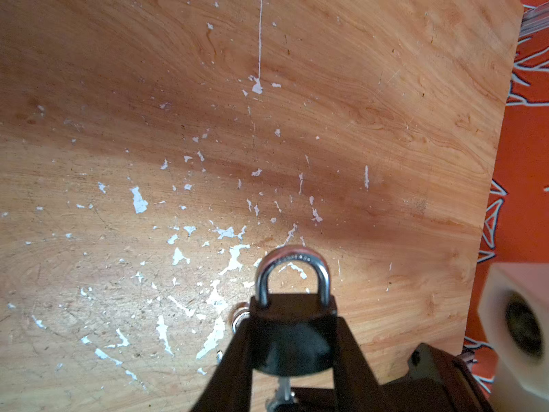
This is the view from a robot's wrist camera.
Give the depth of the silver steel shackle at 325,287 relative to the camera. A rough figure will do. Use a full sentence. In camera coordinates, the silver steel shackle at 325,287 has a depth of 0.09 metres.
What's the straight distance from the surface at 355,17 over to the thin silver key at 283,387? A rough figure will do. Reply in plain English. Straight-line distance, the surface at 355,17 to the thin silver key at 283,387: 0.34 metres.
Give the depth of the thin silver key at 283,387 relative to the camera. A rough figure will do. Use a full sentence. Measured from the camera, the thin silver key at 283,387 is 0.11 metres away.
From the camera, how far is the surface at 507,197? A rough figure will do. Use a full sentence. The camera is separated from the surface at 507,197 by 0.49 metres.
Find the depth of the surface at 208,368. A rough figure will do. Use a full sentence. The camera is separated from the surface at 208,368 by 0.24 metres.
From where this photo was taken, how far away is the surface at 177,149? A rough figure will do. Use a full sentence. From where the picture was taken, the surface at 177,149 is about 0.20 metres away.
Could you check which is nearer to the camera, the surface at 278,306 or the surface at 392,260? Use a full sentence. Checking the surface at 278,306 against the surface at 392,260, the one with less depth is the surface at 278,306.
